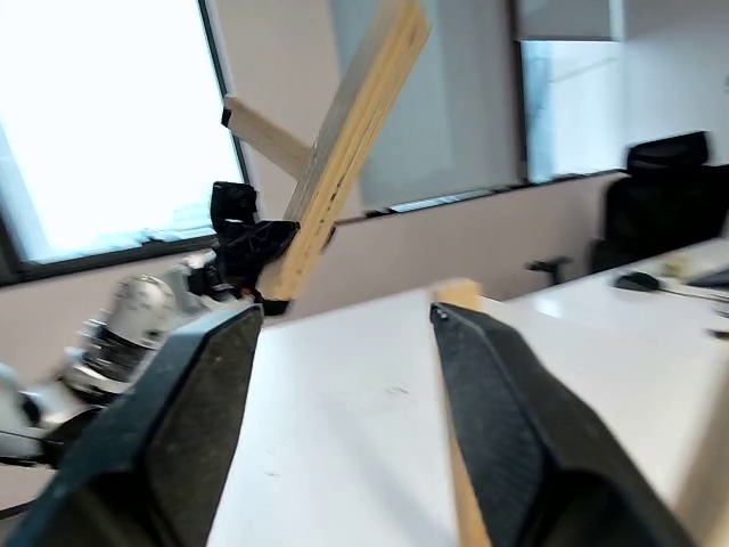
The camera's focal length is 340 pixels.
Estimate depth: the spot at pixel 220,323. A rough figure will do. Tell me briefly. Roughly 8 cm from the viewpoint.
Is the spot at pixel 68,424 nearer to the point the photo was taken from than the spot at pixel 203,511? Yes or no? no
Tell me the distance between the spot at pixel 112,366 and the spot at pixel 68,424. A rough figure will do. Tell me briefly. 6 cm
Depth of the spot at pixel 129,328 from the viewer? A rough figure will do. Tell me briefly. 33 cm from the camera.
